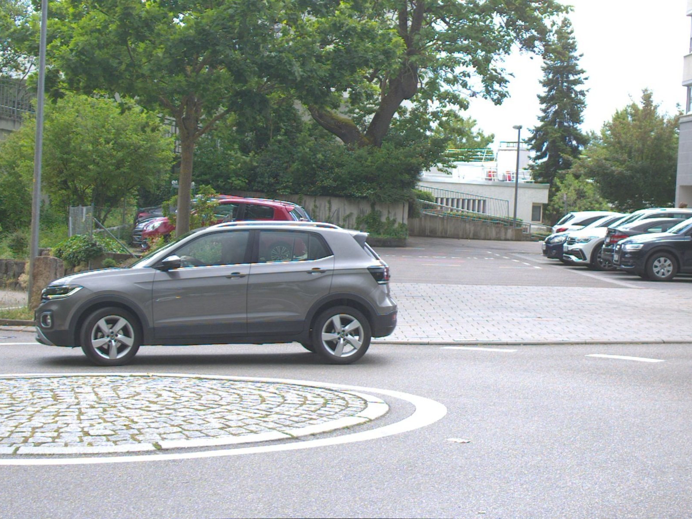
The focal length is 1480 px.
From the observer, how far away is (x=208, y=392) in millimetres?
12868

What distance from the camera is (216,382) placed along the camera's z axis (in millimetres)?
14059

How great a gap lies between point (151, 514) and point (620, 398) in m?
6.70

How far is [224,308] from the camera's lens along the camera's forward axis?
53.2ft

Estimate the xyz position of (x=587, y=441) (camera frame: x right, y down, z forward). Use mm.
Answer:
(1730, 1297, 10636)

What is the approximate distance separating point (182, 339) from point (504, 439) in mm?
6140

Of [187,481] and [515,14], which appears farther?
[515,14]

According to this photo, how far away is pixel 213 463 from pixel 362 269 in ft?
23.9

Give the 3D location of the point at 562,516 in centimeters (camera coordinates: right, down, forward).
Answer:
(116, 137, 797)

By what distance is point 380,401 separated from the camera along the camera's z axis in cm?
1259

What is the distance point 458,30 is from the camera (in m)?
53.9

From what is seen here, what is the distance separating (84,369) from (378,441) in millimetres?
5922

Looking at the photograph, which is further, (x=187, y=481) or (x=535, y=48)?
(x=535, y=48)

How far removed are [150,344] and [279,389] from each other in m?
3.14

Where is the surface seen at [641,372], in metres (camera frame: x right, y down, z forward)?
(3.18, 1.20, 16.03)

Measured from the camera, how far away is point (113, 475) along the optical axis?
29.2ft

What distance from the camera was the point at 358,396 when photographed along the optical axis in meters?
13.0

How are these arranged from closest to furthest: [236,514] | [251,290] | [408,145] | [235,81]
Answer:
[236,514] → [251,290] → [235,81] → [408,145]

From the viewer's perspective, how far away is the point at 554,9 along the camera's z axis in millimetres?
52523

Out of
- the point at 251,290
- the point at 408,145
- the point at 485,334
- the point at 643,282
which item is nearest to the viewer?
the point at 251,290

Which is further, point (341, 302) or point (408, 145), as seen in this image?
point (408, 145)

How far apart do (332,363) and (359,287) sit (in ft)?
3.24

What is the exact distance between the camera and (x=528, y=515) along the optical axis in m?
7.88
